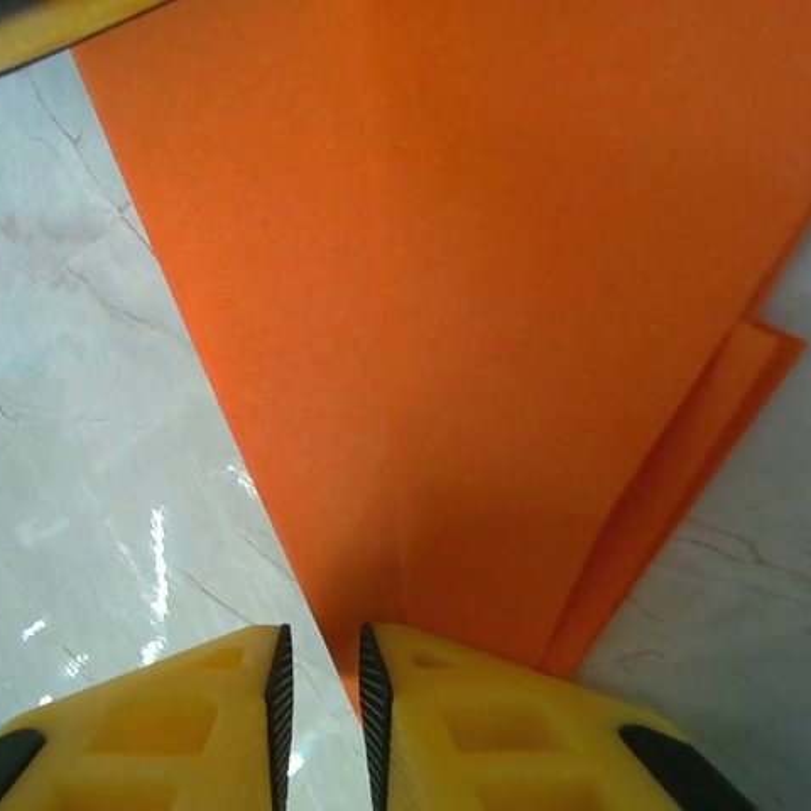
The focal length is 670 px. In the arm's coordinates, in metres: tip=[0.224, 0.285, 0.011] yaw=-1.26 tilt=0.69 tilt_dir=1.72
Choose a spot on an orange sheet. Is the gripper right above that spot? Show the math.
Orange sheet: at (744, 372)
Spot straight below the gripper: (346, 643)
Error right in the image ≈ 0.042 m
Error up in the image ≈ 0.049 m
Image right, in the arm's axes = (cos(yaw), sin(yaw)) = (cos(-1.26), sin(-1.26)) = (0.306, -0.952)
Image up, in the arm's axes = (-sin(yaw), cos(yaw)) = (0.952, 0.306)
Move = error right * image right + error up * image up = 0.042 * (0.306, -0.952) + 0.049 * (0.952, 0.306) = (0.060, -0.025) m
New position = tip + move = (0.224, 0.285) + (0.060, -0.025) = (0.284, 0.260) m
Distance to move = sqrt(0.060^2 + (-0.025)^2) = 0.065 m
Lined up (within 0.02 m)? 0.065 >= 0.02, so no
